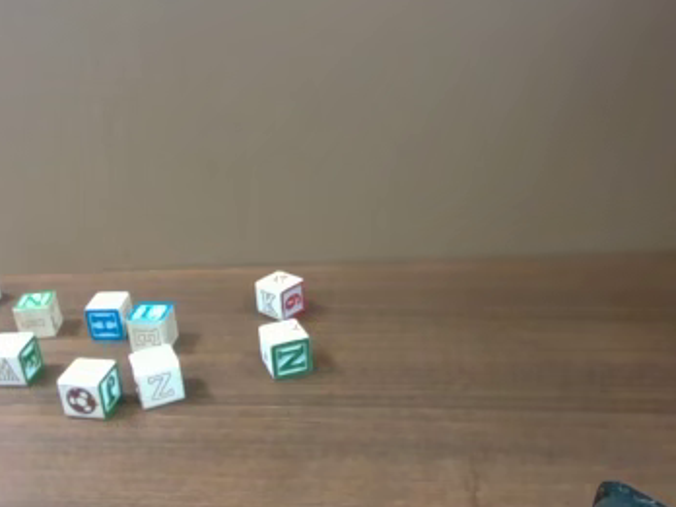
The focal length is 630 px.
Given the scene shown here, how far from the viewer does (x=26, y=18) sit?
546 millimetres

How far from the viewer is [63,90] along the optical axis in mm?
572

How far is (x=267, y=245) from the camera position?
636 mm

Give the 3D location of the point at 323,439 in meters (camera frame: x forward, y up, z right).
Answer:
(0.388, -0.116, -0.010)

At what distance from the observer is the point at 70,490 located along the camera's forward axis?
35.0 cm

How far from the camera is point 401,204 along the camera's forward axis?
2.028 ft

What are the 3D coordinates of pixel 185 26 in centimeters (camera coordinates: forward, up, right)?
(55.0, 19.9, -13.4)

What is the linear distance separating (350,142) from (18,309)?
32.7 centimetres

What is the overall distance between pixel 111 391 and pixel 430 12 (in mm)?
399

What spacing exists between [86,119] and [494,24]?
0.376 meters

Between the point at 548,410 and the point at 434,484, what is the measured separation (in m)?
0.103

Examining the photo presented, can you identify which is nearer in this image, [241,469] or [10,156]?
[241,469]

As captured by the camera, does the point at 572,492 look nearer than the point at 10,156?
Yes

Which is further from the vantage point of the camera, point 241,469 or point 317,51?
point 317,51

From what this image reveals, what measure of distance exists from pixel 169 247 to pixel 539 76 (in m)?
0.382

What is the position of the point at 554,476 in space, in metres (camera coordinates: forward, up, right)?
(0.355, -0.124, 0.119)

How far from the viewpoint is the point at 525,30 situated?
554 mm

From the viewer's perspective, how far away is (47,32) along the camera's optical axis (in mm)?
551

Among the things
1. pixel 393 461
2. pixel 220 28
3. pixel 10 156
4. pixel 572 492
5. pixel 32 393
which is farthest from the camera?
pixel 10 156

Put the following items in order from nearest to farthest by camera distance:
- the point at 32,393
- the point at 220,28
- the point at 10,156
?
the point at 32,393, the point at 220,28, the point at 10,156

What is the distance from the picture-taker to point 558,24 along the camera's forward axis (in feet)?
1.811

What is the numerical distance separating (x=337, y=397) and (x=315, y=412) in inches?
0.87

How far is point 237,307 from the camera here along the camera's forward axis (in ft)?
1.812
